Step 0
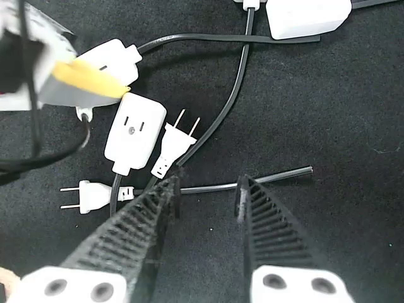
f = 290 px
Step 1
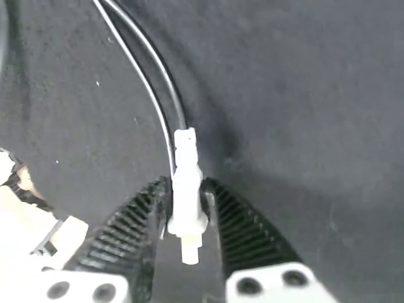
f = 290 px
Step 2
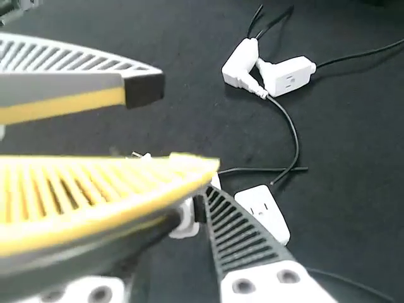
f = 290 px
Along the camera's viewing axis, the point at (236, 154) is 11.3 inches out.
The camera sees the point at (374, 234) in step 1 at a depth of 5.2 inches.
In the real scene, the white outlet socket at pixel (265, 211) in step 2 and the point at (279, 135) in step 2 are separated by 3.7 inches, point to point.
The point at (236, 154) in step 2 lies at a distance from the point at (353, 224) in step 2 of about 4.6 inches.
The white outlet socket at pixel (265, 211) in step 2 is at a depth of 9.0 inches.
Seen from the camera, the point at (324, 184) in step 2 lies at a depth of 10.1 inches.
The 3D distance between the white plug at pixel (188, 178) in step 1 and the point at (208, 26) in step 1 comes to 2.3 inches.
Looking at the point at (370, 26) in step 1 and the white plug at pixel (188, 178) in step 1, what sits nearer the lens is the point at (370, 26) in step 1.
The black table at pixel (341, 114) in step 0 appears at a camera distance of 7.9 inches.
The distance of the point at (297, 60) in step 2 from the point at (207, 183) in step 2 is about 10.9 inches.
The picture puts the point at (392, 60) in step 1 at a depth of 3.7 inches.
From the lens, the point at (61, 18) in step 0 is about 8.9 inches away.
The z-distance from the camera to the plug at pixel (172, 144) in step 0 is 8.0 inches.
